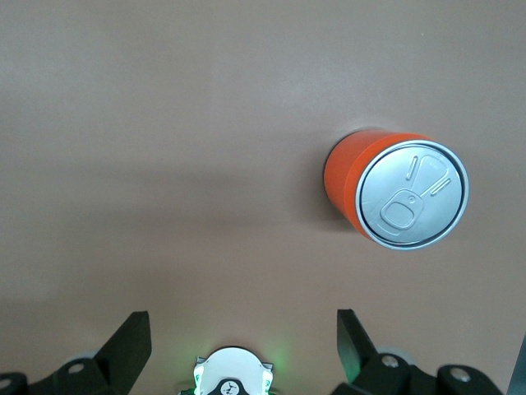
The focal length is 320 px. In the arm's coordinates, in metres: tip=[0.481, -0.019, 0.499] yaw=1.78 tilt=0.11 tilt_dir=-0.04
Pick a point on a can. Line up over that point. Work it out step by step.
Can: at (399, 185)
Spot straight below the gripper: (263, 173)
Gap right in the picture ≈ 0.198 m
Gap up in the picture ≈ 0.010 m, ignoring height (the point only appears below the landing spot because of the viewpoint)
Picture right, in the arm's axes = (cos(yaw), sin(yaw)) = (cos(1.78), sin(1.78)) = (-0.208, 0.978)
Picture up, in the arm's axes = (-sin(yaw), cos(yaw)) = (-0.978, -0.208)
Move = gap right * picture right + gap up * picture up = 0.198 * (-0.208, 0.978) + 0.010 * (-0.978, -0.208) = (-0.051, 0.192) m
Goal = tip + move = (0.481, -0.019) + (-0.051, 0.192) = (0.430, 0.173) m
Length of the move = sqrt((-0.051)^2 + 0.192^2) = 0.199 m
Lined up to begin with (within 0.02 m)? 0.199 >= 0.02, so no
